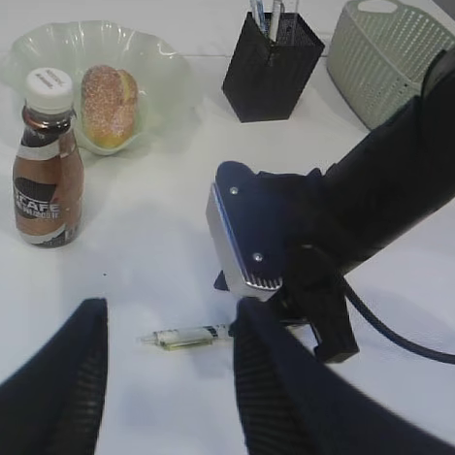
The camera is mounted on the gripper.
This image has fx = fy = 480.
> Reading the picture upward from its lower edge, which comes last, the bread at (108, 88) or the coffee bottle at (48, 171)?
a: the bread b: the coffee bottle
a
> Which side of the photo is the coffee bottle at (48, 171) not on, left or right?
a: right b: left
a
